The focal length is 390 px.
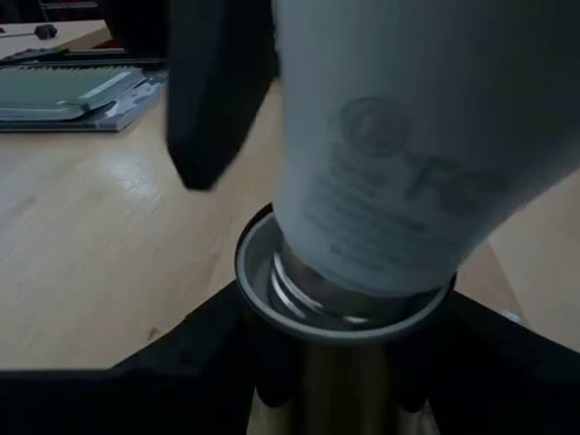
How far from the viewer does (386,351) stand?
0.071 meters

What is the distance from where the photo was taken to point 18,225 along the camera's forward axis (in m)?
0.228

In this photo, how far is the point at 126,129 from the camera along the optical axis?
336 mm

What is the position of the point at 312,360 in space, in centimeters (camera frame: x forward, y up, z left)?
(7.3, -2.7, -0.4)

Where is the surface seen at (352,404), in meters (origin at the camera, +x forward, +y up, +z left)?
(0.080, -0.038, -0.013)

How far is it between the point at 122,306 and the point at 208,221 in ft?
0.219

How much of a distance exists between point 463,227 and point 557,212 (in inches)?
7.56

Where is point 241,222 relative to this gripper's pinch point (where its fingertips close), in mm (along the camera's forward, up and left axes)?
(108, 17, 39)

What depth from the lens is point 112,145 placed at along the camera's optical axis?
0.312 meters

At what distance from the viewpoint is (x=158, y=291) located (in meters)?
0.177

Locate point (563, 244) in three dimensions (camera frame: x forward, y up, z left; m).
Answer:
(0.184, -0.013, -0.132)

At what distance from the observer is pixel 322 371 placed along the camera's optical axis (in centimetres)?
7.4

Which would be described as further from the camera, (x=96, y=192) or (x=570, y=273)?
(x=96, y=192)

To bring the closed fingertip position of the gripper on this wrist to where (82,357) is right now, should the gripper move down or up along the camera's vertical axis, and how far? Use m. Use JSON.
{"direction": "down", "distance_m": 0.034}

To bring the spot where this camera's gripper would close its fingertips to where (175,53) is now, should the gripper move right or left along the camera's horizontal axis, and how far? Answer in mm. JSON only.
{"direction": "left", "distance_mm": 32}

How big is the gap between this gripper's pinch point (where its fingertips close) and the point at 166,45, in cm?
10.8

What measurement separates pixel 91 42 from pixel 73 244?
677 mm

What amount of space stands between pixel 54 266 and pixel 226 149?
165mm

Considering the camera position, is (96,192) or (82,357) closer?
(82,357)

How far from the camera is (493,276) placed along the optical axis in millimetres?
170

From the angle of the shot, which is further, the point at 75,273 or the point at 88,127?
the point at 88,127

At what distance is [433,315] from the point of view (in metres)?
0.071

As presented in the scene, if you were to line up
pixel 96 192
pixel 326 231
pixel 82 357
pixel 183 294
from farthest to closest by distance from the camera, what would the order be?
pixel 96 192
pixel 183 294
pixel 82 357
pixel 326 231

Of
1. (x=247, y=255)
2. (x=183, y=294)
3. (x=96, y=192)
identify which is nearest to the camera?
(x=247, y=255)

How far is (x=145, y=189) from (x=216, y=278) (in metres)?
0.104

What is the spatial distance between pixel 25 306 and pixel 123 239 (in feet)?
0.176

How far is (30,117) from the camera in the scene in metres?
0.342
